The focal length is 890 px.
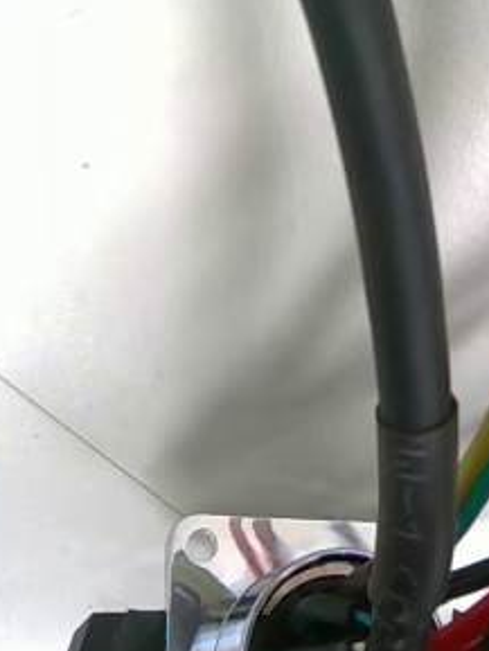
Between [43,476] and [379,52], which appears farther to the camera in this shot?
[43,476]

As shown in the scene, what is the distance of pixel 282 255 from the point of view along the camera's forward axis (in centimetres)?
7.9

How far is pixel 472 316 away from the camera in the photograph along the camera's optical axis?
0.275 ft

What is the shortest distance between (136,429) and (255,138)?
0.126ft

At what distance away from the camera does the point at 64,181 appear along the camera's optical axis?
7.6 cm

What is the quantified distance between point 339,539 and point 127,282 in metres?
0.039

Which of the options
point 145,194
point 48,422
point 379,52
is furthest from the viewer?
point 48,422

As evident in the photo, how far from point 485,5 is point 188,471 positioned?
0.200 ft

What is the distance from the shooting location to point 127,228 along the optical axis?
0.079m

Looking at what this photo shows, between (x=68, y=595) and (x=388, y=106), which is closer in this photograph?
(x=388, y=106)

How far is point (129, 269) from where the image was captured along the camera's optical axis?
82 millimetres

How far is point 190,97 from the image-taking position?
0.227ft

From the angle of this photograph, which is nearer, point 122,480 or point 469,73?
point 469,73

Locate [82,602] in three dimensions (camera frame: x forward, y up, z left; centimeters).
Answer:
(12.1, -3.6, 2.1)

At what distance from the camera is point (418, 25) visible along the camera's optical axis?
64 mm

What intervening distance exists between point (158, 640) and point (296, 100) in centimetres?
6.5

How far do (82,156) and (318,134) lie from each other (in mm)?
20

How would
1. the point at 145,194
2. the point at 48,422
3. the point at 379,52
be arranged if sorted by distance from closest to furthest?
1. the point at 379,52
2. the point at 145,194
3. the point at 48,422

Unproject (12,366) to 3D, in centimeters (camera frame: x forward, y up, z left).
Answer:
(9.2, -0.4, 2.3)

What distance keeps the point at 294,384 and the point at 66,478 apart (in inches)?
1.17

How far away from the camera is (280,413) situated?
9.4 cm

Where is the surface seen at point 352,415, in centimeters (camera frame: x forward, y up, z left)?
(9.4, -0.9, -1.1)

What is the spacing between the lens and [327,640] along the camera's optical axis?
0.320 feet
